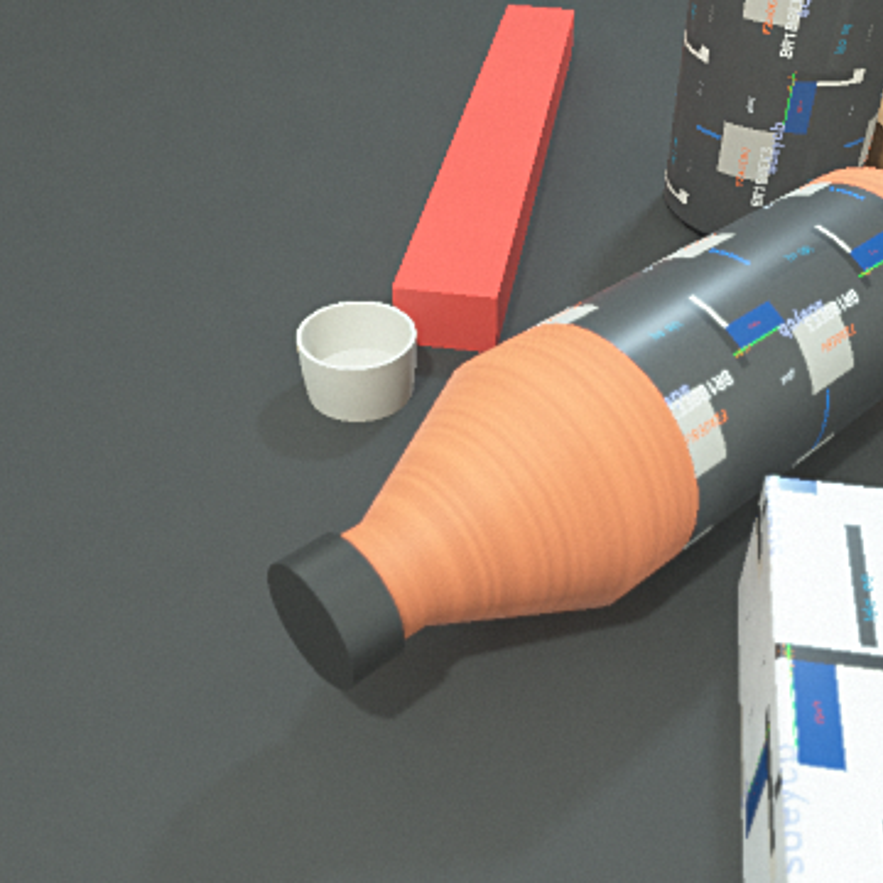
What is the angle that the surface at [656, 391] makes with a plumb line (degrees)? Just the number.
59
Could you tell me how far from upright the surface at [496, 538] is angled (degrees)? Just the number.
34
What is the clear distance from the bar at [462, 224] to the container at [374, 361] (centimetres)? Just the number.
0.9
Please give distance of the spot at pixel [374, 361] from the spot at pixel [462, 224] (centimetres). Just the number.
6.5
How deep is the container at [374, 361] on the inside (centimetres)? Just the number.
1.7
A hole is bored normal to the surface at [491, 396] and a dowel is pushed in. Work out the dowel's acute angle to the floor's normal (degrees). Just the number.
28
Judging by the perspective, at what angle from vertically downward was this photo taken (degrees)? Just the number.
49
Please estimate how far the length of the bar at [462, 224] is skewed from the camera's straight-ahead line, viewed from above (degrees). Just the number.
12
